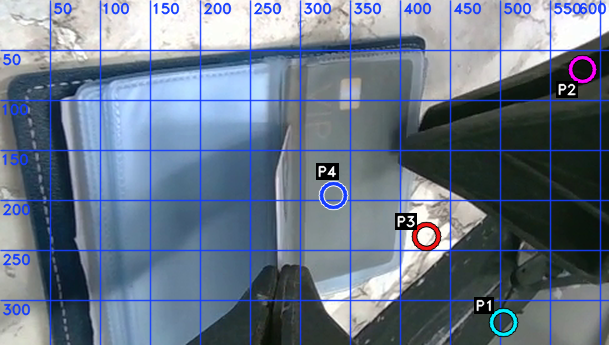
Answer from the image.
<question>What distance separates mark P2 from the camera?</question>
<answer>Approximately 180 mm.</answer>
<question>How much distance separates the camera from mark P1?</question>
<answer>Approximately 409 mm.</answer>
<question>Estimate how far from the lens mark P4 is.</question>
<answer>Approximately 204 mm.</answer>
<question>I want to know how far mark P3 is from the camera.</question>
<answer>Approximately 294 mm.</answer>
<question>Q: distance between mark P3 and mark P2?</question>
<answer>Approximately 136 mm.</answer>
